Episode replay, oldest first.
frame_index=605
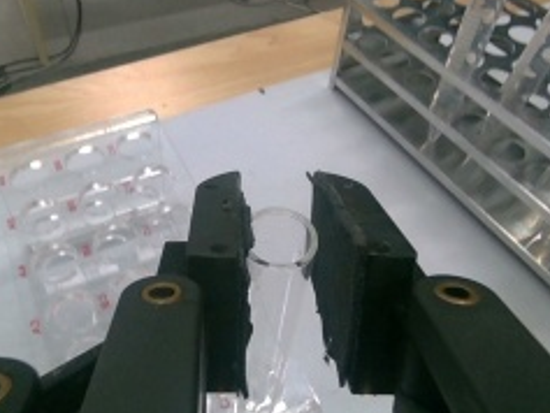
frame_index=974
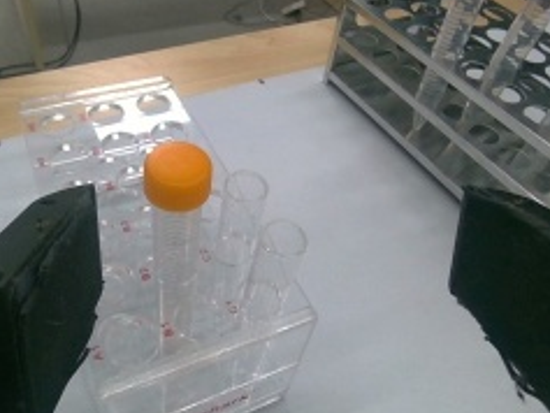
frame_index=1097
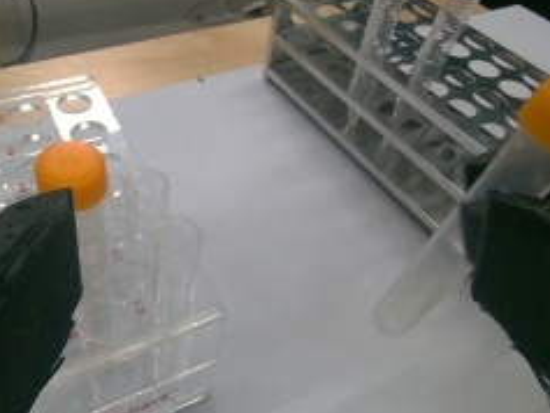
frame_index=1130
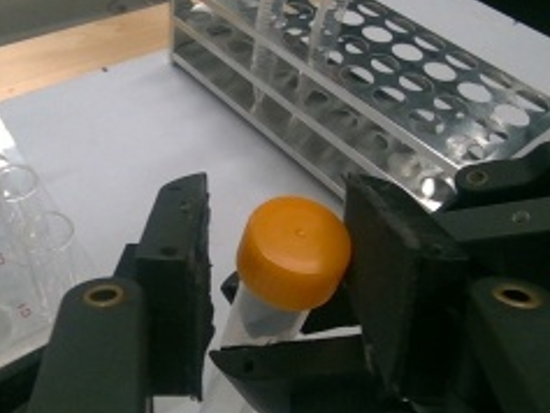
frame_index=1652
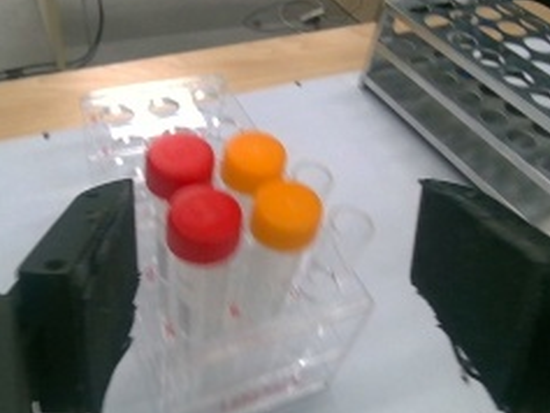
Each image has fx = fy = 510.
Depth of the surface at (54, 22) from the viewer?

In this image, the depth of the surface at (54, 22) is roughly 1.470 m.

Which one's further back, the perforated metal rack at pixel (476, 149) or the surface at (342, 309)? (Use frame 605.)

Out of the perforated metal rack at pixel (476, 149) and the surface at (342, 309), the one further from the camera is the perforated metal rack at pixel (476, 149).

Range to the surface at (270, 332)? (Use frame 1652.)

The range from the camera to the surface at (270, 332) is 0.176 m.

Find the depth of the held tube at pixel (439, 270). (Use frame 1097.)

The held tube at pixel (439, 270) sits 0.173 m from the camera.

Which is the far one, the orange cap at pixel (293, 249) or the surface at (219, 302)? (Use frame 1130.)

Checking the orange cap at pixel (293, 249) against the surface at (219, 302), the farther from the camera turns out to be the surface at (219, 302).

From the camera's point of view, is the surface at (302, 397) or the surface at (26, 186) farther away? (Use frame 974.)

Of the two, the surface at (26, 186) and the surface at (302, 397), the farther is the surface at (26, 186).

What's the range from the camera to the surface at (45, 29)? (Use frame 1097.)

The surface at (45, 29) lies at roughly 1.679 m from the camera.

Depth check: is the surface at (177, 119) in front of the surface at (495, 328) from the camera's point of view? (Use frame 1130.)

Nope.

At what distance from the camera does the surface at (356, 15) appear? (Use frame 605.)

In camera coordinates, the surface at (356, 15) has a depth of 0.333 m.

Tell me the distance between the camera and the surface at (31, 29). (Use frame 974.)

By my estimate, the surface at (31, 29) is 1.453 m from the camera.

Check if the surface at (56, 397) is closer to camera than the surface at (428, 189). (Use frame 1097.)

Yep.

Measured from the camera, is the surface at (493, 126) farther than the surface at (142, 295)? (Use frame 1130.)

Yep.

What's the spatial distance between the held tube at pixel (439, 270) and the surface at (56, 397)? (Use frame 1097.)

Taking depth into account, the held tube at pixel (439, 270) and the surface at (56, 397) are 0.134 m apart.

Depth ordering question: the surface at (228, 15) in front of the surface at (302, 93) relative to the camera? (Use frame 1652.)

Nope.

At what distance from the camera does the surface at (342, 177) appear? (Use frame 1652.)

The z-distance from the camera to the surface at (342, 177) is 0.345 m.

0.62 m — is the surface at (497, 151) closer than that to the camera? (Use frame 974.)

Yep.

